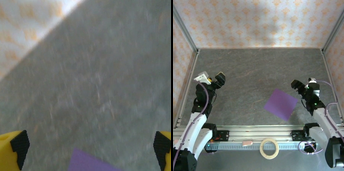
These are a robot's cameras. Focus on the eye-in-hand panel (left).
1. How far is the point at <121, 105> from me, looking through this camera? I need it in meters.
0.234
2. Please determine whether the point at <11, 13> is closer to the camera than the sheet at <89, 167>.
nope
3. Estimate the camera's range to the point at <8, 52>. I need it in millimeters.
612
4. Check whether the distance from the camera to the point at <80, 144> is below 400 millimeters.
yep
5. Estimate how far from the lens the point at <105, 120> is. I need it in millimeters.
245
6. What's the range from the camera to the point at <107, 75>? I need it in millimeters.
278
